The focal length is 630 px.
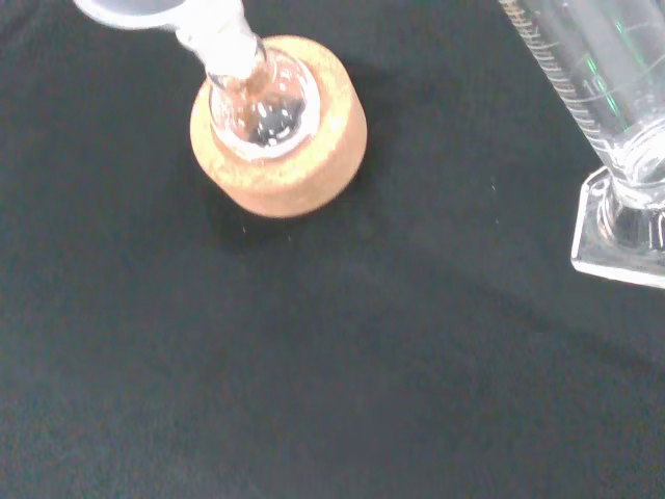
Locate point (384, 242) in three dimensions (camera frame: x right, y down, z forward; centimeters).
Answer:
(2.2, -0.3, 28.6)

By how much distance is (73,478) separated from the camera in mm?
287

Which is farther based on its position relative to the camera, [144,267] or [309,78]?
[144,267]

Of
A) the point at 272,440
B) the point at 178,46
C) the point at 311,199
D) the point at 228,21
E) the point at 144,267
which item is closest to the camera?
the point at 228,21

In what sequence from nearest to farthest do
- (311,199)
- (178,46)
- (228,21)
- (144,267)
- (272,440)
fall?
(228,21), (272,440), (311,199), (144,267), (178,46)

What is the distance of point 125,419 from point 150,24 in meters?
0.177

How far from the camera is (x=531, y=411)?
24.6cm

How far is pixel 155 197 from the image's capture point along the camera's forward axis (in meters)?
0.328

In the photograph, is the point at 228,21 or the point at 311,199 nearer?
the point at 228,21

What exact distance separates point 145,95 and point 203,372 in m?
0.161

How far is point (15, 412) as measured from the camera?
1.004 feet

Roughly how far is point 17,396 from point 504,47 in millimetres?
287

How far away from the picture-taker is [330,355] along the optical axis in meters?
0.275

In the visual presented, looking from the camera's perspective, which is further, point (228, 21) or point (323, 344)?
point (323, 344)

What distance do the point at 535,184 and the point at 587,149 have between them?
0.087 ft

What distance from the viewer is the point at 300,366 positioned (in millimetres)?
276

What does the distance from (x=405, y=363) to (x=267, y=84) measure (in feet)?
0.430

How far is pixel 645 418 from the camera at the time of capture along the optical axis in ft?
0.770

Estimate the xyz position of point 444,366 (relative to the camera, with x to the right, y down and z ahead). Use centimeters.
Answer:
(4.5, 4.8, 26.0)

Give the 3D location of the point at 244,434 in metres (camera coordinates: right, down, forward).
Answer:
(-0.039, 0.079, 0.273)

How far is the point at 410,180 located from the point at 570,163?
69 millimetres

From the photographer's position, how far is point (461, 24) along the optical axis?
31.3 cm

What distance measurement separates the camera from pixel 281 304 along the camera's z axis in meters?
0.289
